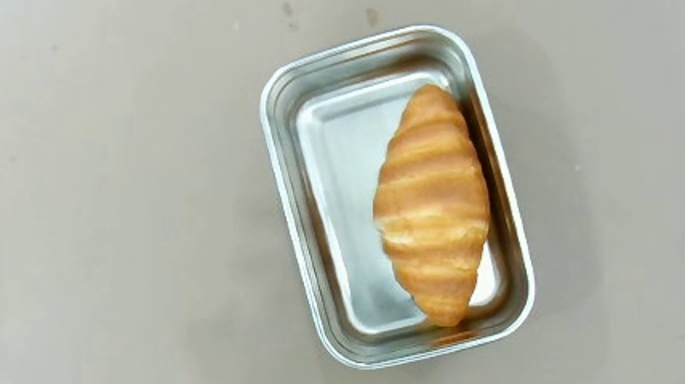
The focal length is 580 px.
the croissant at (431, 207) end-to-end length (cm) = 14.7
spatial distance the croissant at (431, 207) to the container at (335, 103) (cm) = 10.2
